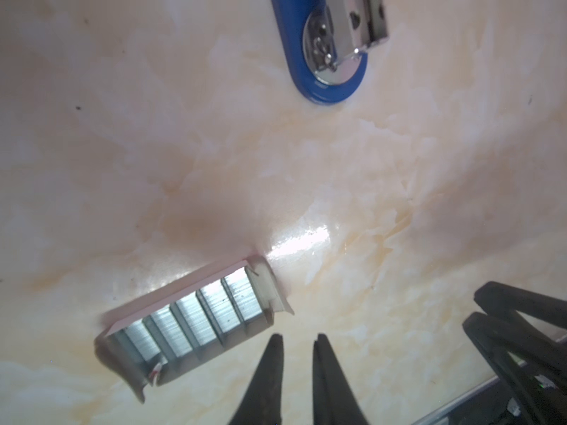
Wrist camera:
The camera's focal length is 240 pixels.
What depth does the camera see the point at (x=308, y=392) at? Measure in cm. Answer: It's about 17.1 centimetres away.
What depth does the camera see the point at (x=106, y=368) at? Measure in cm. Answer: It's about 12.6 centimetres away.
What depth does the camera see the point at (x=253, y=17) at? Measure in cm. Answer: It's about 9.8 centimetres away.
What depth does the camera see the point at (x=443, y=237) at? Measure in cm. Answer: It's about 16.2 centimetres away.
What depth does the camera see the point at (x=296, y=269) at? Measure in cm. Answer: It's about 13.8 centimetres away.
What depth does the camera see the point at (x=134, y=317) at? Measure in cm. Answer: It's about 12.1 centimetres away.
